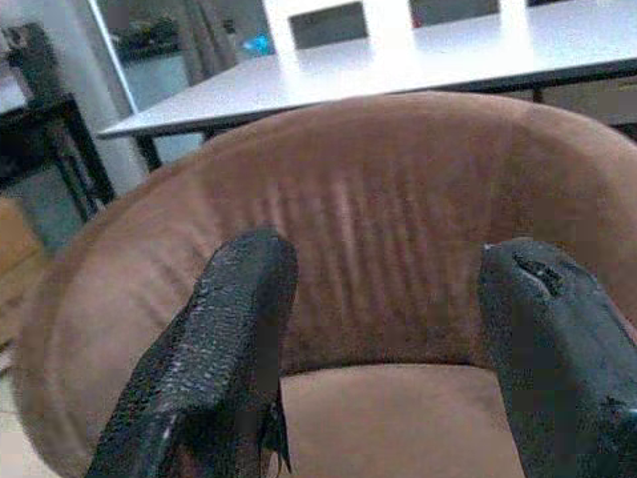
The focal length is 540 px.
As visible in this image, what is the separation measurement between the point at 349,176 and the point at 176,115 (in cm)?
51.2

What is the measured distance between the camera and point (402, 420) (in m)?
0.71

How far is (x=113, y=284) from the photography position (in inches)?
29.76

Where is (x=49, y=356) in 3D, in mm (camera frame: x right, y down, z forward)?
(-338, 147, 706)

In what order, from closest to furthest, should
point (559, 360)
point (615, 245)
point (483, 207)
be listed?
point (559, 360), point (615, 245), point (483, 207)

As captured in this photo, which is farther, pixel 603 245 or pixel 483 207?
pixel 483 207

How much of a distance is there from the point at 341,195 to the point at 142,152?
1.894 ft

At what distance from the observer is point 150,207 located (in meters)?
0.82

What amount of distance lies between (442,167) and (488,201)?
83 millimetres

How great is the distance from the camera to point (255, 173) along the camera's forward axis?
828 millimetres

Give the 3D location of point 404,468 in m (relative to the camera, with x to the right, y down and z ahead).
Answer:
(0.101, 0.265, 0.633)

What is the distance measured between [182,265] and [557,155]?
20.90 inches

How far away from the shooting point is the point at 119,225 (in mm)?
798

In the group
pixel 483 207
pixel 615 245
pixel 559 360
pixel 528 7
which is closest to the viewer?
pixel 559 360

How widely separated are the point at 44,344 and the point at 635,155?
2.473 feet

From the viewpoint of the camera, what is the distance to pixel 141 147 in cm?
117.2

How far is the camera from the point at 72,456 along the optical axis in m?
0.71

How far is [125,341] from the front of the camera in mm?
744

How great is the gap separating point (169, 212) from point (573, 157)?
56.1cm

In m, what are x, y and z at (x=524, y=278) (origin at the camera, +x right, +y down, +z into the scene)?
(0.031, 0.006, 0.079)

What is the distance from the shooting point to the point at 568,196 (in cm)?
60.9

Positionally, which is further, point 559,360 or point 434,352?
point 434,352

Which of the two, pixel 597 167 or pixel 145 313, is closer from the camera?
pixel 597 167
